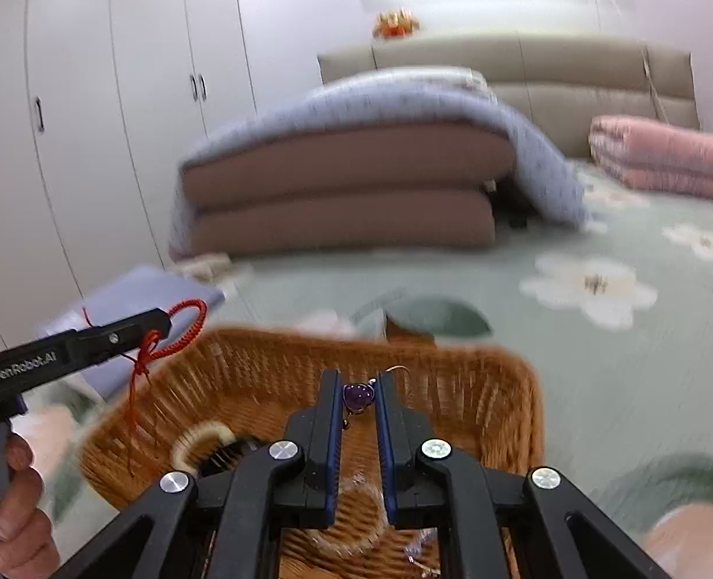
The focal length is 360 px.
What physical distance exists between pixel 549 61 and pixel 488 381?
1591 millimetres

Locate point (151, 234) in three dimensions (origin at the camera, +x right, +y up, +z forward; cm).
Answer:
(-84.9, 22.9, 129.3)

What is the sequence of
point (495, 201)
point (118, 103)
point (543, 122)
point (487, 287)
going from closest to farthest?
point (487, 287) < point (495, 201) < point (118, 103) < point (543, 122)

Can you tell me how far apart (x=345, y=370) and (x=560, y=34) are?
1.72 m

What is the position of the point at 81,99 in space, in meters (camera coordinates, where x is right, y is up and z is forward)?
(-1.008, 0.696, 0.872)

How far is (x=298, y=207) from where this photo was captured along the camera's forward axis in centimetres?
62.1

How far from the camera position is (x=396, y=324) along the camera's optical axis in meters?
0.40

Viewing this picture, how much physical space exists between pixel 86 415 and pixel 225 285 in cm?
33.1

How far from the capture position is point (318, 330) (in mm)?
416

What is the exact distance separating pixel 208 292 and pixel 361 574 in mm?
460

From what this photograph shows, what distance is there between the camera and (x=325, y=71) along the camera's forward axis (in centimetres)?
151.7

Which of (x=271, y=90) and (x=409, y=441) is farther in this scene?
(x=271, y=90)

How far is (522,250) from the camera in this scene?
538 mm

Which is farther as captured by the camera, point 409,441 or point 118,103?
point 118,103

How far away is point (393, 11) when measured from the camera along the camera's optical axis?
1.40 meters

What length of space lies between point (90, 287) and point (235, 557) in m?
1.35

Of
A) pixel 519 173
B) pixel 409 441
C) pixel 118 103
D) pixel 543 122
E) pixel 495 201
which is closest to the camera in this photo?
pixel 409 441

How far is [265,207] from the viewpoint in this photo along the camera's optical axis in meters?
0.64

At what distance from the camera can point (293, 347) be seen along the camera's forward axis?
282 mm

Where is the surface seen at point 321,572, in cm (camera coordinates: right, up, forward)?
(-2.0, -16.0, 15.4)

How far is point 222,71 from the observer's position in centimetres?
158.0

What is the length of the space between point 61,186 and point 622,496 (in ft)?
4.82

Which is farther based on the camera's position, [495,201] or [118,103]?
[118,103]
